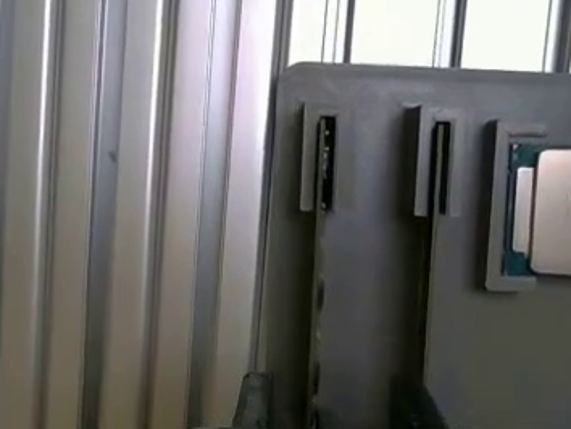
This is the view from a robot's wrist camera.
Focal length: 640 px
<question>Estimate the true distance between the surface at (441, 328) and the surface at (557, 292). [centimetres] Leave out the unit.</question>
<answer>4.3</answer>
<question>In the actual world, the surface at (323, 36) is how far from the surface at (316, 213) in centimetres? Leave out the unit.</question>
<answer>6.8</answer>
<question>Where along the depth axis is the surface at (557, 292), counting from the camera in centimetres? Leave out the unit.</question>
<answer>22.7</answer>
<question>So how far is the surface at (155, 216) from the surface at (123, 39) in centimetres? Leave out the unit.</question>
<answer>6.6</answer>
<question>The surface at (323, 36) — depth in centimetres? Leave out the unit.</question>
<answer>22.8</answer>
